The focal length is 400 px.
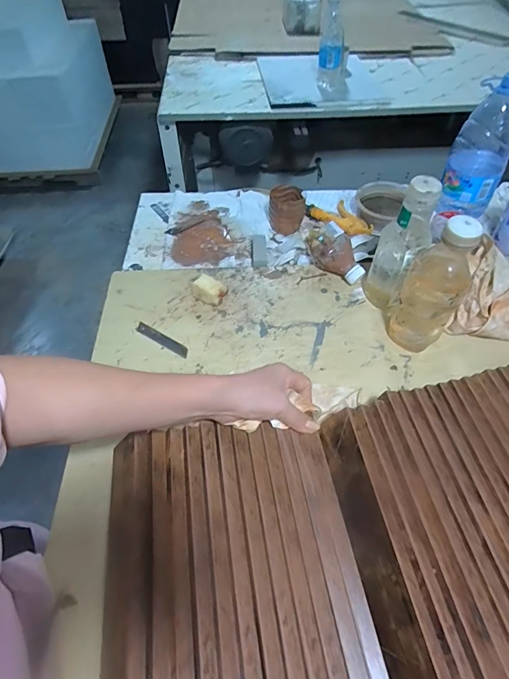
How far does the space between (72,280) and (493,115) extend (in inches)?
74.80

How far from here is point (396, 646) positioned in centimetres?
35.3

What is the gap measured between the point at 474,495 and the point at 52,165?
8.641ft

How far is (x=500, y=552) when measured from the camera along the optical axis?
1.229 feet

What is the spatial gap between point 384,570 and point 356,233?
0.57 metres

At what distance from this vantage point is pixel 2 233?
211.0 cm

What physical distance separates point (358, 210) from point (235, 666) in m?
0.77

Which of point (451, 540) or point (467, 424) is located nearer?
point (451, 540)

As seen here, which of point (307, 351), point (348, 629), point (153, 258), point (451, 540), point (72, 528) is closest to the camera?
point (348, 629)

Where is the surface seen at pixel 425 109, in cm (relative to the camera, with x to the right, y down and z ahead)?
(47.7, -63.9, 111.0)

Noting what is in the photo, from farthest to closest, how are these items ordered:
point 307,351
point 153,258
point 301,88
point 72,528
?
1. point 301,88
2. point 153,258
3. point 307,351
4. point 72,528

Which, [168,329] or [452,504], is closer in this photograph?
[452,504]

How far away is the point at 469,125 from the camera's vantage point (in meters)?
0.71

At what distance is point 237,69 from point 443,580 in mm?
1387

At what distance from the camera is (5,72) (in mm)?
1864

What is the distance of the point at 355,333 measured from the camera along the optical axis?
0.61 m

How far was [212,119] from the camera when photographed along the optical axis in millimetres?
1081

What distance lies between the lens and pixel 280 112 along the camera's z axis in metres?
1.10

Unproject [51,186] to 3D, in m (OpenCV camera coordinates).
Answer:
(-1.284, -0.966, 2.523)

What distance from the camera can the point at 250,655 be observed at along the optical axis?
327 mm

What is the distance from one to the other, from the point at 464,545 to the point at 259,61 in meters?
1.42

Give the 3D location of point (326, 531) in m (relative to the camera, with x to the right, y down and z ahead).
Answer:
(0.069, 0.185, 0.384)

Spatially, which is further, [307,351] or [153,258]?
[153,258]
